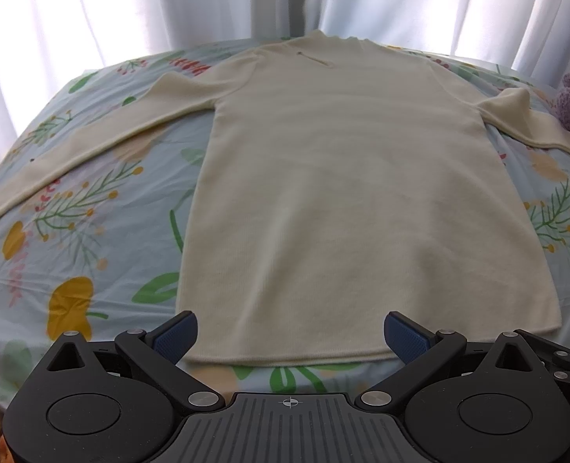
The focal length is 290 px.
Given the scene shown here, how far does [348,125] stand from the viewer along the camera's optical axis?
0.330m

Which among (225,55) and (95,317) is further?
(225,55)

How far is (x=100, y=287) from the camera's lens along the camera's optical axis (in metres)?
0.233

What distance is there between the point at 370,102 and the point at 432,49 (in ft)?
1.308

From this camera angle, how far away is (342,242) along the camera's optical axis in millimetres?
245

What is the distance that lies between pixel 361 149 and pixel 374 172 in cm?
3.6

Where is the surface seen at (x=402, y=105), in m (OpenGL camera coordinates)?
(0.162, 0.176, -0.358)

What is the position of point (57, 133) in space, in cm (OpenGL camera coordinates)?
(-41.5, 18.4, -39.5)

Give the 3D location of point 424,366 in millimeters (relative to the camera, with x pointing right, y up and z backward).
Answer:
(39, -37, -69)

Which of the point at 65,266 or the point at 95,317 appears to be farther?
the point at 65,266

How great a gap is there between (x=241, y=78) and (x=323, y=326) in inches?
14.62

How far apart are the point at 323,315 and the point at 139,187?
0.237 meters

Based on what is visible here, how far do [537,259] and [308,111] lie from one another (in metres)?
0.322

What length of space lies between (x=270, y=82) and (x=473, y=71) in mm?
421

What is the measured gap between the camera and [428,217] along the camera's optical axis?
251 mm

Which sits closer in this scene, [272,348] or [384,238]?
[272,348]

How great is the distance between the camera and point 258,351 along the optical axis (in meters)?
0.198

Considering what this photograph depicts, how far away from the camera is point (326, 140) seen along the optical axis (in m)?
0.315

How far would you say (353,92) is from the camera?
37.5 cm

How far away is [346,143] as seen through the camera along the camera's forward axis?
0.312 meters

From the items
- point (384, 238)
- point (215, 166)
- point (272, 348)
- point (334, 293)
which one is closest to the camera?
point (272, 348)

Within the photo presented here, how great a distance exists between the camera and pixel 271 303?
0.218 meters

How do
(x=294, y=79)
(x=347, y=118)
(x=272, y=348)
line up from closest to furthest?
(x=272, y=348)
(x=347, y=118)
(x=294, y=79)
